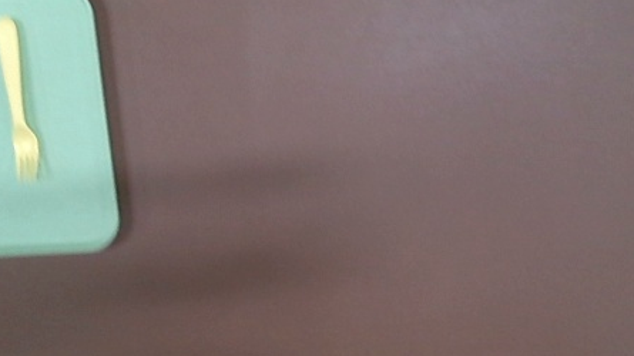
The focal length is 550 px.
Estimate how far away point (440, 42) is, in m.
0.525
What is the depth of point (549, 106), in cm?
53.4
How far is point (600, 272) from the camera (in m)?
0.564
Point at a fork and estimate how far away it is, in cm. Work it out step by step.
Location: (24, 141)
Endpoints: (5, 15), (31, 180)
Apparent size = sqrt((31 - 5)^2 + (180 - 15)^2) = 167 px
Real size: about 16.1 cm
Distance from the camera = focal length * real size / apparent size = 550 * 16.1 / 167 = 53.0 cm
